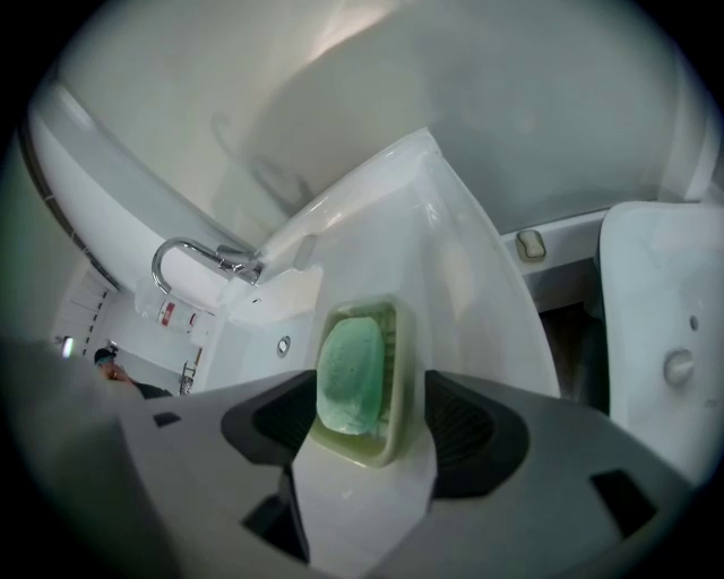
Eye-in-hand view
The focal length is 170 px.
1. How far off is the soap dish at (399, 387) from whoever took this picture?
Close to 10.1 cm.
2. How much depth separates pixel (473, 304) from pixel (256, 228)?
Estimated 43.4 cm.
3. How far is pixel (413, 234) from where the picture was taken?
The depth is 17.5 cm.
